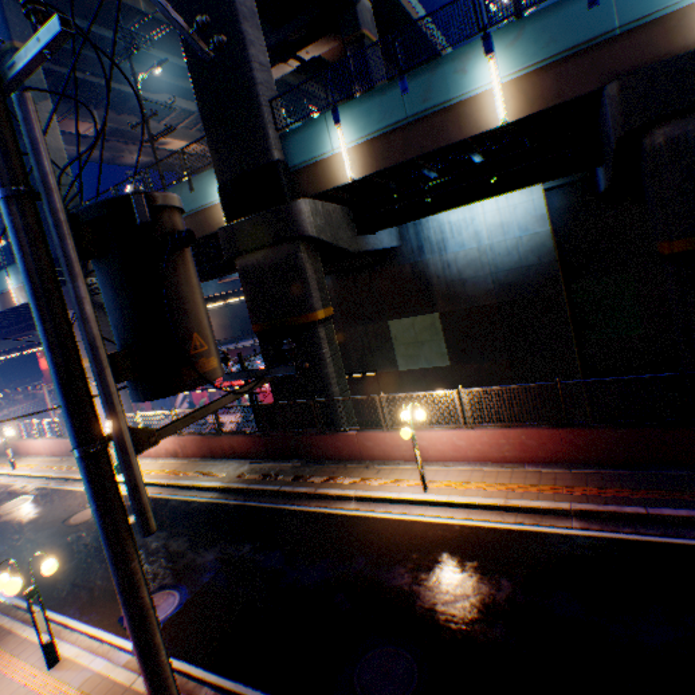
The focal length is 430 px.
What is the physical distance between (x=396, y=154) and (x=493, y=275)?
406 inches

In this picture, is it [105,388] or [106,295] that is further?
[106,295]

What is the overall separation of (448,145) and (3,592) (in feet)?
60.7

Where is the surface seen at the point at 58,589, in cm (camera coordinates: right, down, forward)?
(-784, 651, 1166)

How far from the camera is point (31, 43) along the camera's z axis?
2457 mm

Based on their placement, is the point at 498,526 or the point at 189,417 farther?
the point at 498,526

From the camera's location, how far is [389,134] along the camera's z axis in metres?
13.8

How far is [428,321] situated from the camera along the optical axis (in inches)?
950

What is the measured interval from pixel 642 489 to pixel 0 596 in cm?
1674

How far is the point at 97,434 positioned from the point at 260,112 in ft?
49.8

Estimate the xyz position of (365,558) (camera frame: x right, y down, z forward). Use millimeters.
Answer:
(386, 4794, 10269)

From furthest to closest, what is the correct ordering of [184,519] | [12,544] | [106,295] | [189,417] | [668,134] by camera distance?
[12,544]
[184,519]
[668,134]
[189,417]
[106,295]

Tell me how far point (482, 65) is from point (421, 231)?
11.0 meters

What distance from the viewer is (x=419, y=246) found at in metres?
23.2

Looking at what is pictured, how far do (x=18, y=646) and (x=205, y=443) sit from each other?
29.7 ft

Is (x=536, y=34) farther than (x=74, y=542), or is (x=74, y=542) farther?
(x=74, y=542)

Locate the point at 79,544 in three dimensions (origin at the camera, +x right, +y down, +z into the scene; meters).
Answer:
(-8.70, 6.33, 13.90)

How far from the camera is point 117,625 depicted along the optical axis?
9.81 meters

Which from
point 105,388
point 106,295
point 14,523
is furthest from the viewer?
point 14,523

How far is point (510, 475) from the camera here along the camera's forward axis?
1196 cm

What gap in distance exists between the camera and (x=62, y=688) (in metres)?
8.13

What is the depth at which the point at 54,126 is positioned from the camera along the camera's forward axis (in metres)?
21.6

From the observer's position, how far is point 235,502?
14.4 meters
